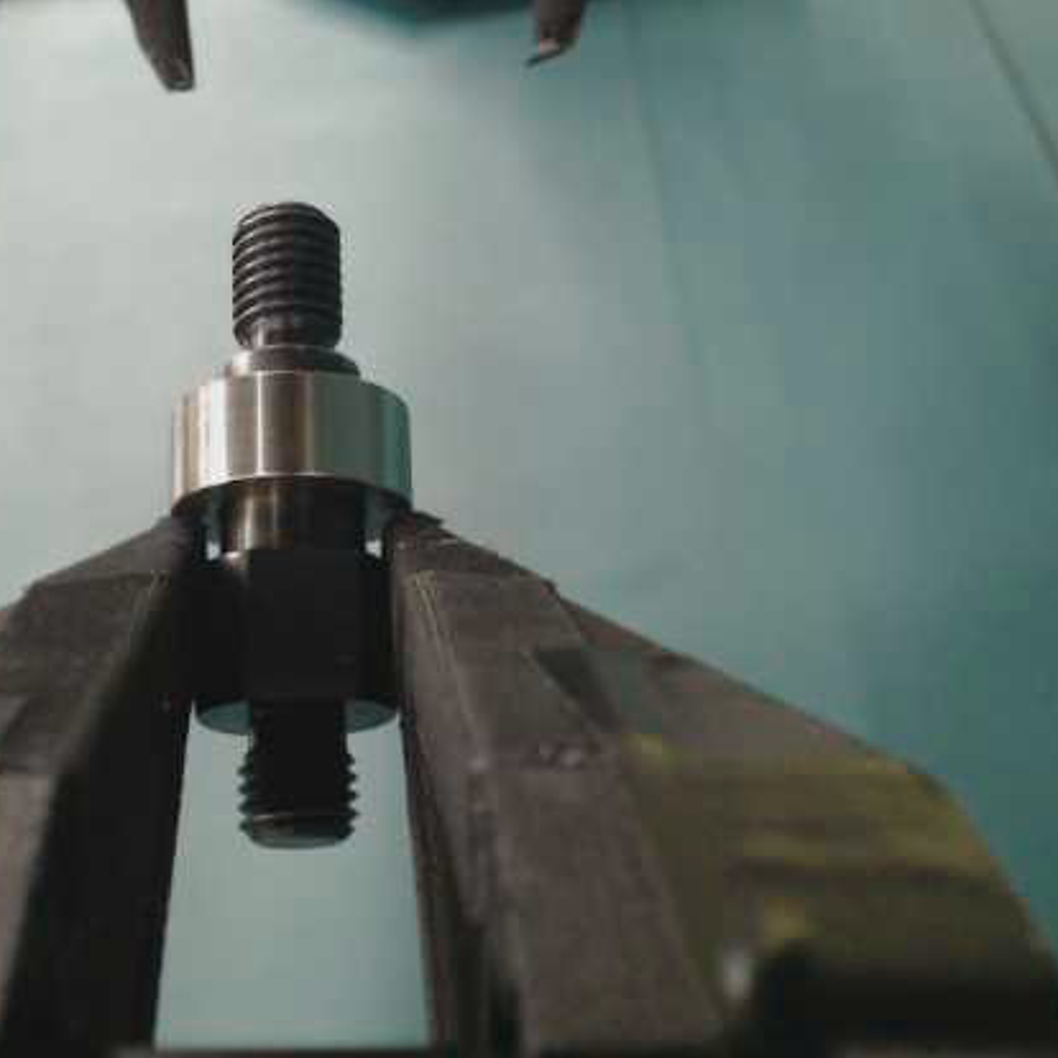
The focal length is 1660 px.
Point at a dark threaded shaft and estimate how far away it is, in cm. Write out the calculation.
Pixel: (297, 793)
Endpoints: (297, 706), (297, 847)
Size in pixels = 847 − 706 = 141 px
Real size ≈ 1.3 cm
Distance from the camera = focal length × real size ÷ size in pixels = 1660 × 1.3 ÷ 141 = 15.3 cm
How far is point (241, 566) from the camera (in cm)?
15.9
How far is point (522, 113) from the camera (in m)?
0.519
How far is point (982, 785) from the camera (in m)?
0.326
